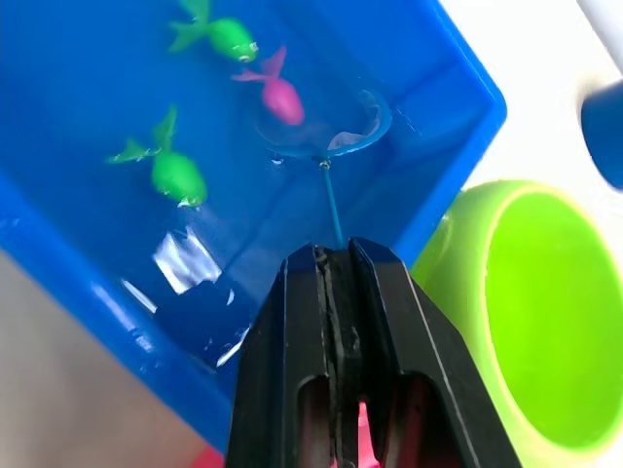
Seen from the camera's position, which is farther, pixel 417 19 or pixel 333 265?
pixel 417 19

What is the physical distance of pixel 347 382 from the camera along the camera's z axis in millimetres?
63

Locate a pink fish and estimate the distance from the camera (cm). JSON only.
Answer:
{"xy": [275, 94], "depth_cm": 19.2}

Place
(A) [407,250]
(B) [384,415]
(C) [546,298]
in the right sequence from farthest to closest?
(C) [546,298] > (A) [407,250] > (B) [384,415]

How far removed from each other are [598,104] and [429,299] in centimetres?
47.2

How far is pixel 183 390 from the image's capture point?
0.308 ft

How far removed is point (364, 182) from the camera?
208 millimetres

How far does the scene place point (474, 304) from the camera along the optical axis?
0.444 ft

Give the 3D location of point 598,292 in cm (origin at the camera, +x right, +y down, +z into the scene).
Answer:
(14.0, 3.0, 18.5)

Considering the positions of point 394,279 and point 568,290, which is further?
point 568,290

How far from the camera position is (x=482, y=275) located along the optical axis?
140mm

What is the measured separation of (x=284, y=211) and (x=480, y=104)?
11.4 cm

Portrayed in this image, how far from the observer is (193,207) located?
0.17 metres

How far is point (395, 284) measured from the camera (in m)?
0.07

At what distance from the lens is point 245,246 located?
17.6 centimetres

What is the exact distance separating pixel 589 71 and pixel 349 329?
52.9 cm

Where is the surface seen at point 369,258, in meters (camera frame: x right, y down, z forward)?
(0.011, 0.006, 0.074)
